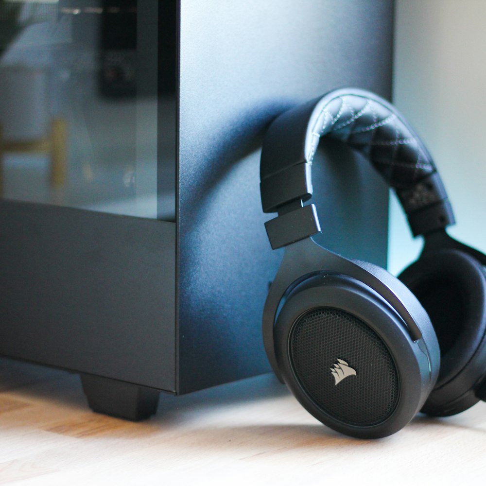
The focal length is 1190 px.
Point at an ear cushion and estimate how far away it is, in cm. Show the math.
Position in the image: (413, 311)
Opposite edges: (368, 262), (439, 369)
Apparent size = sqrt((439 - 368)^2 + (369 - 262)^2) = 128 px
Actual size ≈ 7.2 cm
Depth = focal length * actual size / apparent size = 1190 * 7.2 / 128 = 66.9 cm
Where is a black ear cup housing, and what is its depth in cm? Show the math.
Position in the image: (351, 357)
Opposite edges: (291, 291), (409, 420)
Apparent size = sqrt((409 - 291)^2 + (420 - 291)^2) = 175 px
Actual size ≈ 9.9 cm
Depth = focal length * actual size / apparent size = 1190 * 9.9 / 175 = 67.3 cm
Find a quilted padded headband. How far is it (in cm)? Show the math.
Position in the image: (359, 134)
Opposite edges: (261, 159), (433, 164)
Apparent size = sqrt((433 - 261)^2 + (164 - 159)^2) = 172 px
Actual size ≈ 10.9 cm
Depth = focal length * actual size / apparent size = 1190 * 10.9 / 172 = 75.4 cm
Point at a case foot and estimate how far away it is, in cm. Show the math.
Position in the image: (119, 398)
Opposite edges: (82, 387), (156, 407)
Apparent size = sqrt((156 - 82)^2 + (407 - 387)^2) = 77 px
Actual size ≈ 4.8 cm
Depth = focal length * actual size / apparent size = 1190 * 4.8 / 77 = 74.2 cm
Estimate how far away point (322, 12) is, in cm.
79.0
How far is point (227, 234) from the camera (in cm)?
73.7
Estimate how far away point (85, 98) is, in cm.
77.7
